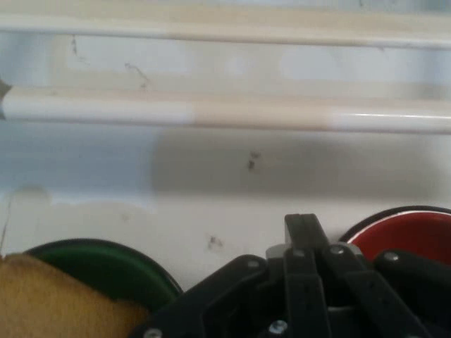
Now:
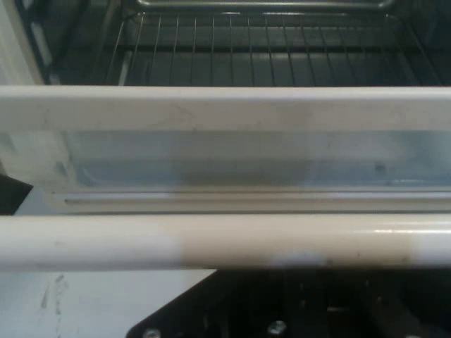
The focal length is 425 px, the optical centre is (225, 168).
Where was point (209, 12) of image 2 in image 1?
out of view
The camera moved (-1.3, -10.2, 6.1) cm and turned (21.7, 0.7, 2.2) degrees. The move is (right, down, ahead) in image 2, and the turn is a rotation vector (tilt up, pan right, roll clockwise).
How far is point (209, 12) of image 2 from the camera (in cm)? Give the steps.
In image 1: out of view, so can't triangulate
Depth by eye ≈ 60.2 cm
